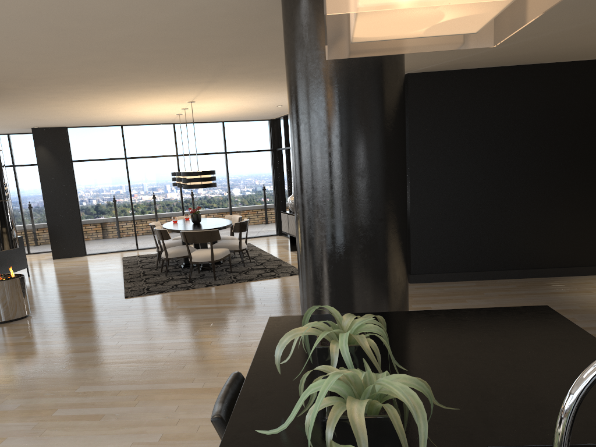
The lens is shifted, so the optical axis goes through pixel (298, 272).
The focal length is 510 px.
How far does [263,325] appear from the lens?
18.5 ft

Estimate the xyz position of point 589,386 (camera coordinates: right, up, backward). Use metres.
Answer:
(0.36, -0.14, -0.64)

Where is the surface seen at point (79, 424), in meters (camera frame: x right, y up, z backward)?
(-1.55, -1.07, -3.65)

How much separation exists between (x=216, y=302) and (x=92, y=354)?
1.94 m

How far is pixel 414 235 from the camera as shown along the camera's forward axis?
6.92m

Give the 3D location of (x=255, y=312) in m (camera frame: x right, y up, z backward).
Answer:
(-0.50, -0.48, -6.12)

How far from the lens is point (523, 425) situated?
1.24 m

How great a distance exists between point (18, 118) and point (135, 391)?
22.1 ft

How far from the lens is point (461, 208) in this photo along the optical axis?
6.81 m

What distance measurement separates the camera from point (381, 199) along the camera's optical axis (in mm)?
3165

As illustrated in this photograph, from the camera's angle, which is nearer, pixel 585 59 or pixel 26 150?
pixel 585 59

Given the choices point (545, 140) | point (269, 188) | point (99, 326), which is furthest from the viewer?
point (269, 188)

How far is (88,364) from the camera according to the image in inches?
188

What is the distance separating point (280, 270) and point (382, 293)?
5160 mm

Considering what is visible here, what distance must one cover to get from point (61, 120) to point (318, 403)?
33.0ft

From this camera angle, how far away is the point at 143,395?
4051 mm

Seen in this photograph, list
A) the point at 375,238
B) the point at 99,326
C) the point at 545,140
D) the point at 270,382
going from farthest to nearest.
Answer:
the point at 545,140 > the point at 99,326 > the point at 375,238 > the point at 270,382

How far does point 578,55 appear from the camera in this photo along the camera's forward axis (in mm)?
6007

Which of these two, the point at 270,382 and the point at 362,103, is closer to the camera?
the point at 270,382

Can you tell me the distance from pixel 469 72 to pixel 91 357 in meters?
5.53

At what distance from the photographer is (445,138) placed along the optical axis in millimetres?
6630

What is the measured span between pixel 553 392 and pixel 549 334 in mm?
481

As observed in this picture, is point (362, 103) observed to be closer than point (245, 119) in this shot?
Yes
